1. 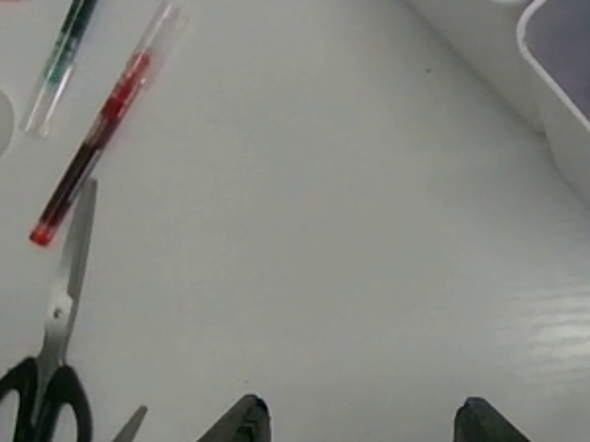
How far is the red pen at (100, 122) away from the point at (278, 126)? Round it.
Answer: 10 centimeters
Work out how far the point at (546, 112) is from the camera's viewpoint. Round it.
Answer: 24 centimeters
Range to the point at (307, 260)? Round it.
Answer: 36 centimeters
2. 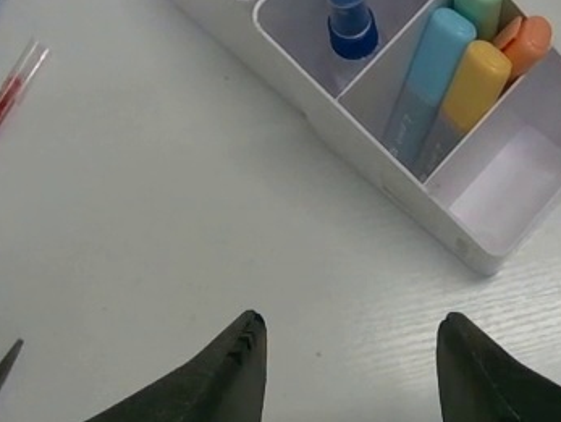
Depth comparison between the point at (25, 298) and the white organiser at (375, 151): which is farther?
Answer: the point at (25, 298)
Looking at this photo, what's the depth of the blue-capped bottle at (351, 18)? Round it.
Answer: 28 centimeters
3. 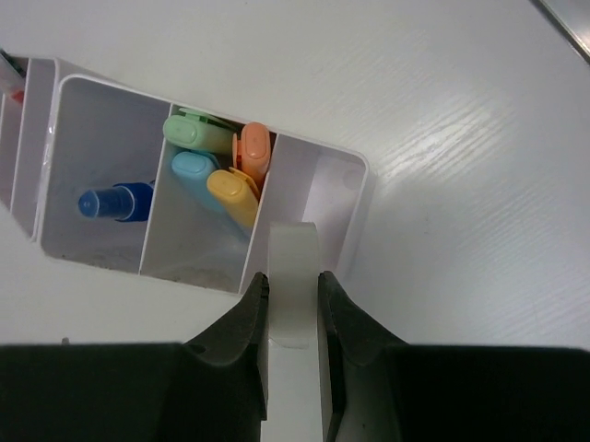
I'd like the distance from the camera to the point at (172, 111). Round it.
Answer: 18 centimeters
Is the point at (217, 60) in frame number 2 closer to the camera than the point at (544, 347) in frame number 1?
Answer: no
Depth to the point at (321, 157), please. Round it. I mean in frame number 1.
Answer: 37 centimeters
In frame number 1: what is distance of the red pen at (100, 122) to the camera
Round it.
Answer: 41 centimeters
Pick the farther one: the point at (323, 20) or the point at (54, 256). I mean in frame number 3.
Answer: the point at (323, 20)
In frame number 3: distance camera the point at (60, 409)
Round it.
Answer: 3 centimeters
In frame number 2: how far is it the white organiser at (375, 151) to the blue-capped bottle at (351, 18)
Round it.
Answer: 6 centimeters
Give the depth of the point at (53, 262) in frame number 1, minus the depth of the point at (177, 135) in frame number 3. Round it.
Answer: 24 centimeters
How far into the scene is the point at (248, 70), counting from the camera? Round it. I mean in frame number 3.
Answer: 28 centimeters
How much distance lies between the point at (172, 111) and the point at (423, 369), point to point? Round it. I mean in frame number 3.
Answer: 18 centimeters
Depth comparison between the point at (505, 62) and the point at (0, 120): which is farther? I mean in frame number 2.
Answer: the point at (0, 120)
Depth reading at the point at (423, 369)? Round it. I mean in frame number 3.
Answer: 3 centimeters
